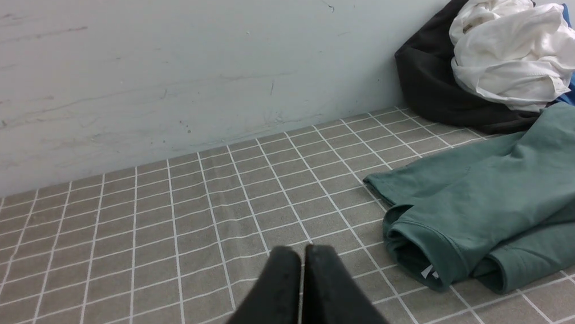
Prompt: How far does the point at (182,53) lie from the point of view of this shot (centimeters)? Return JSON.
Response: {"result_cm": 70.9}

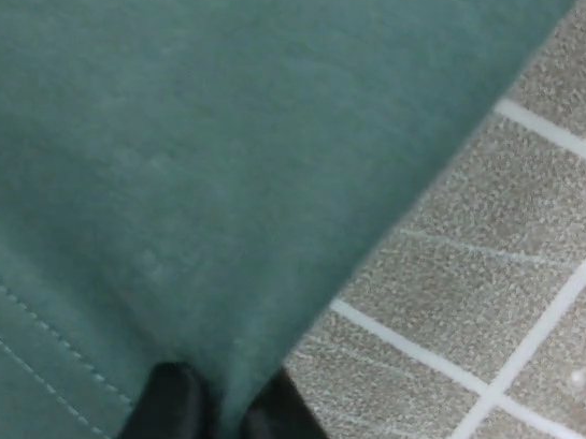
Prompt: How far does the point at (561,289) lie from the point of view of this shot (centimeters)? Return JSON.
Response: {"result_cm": 18.0}

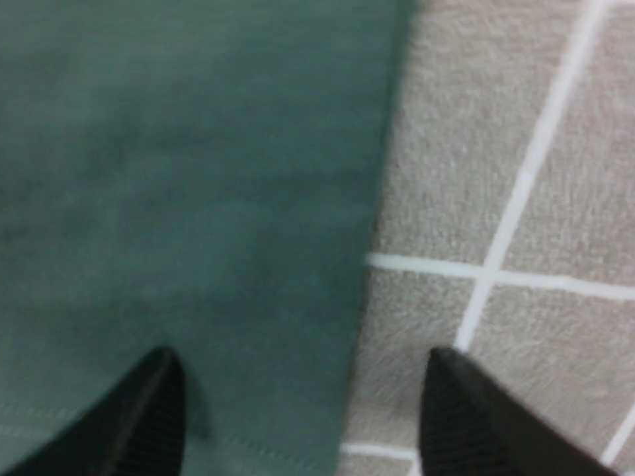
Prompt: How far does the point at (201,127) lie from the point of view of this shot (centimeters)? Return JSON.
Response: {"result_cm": 9.2}

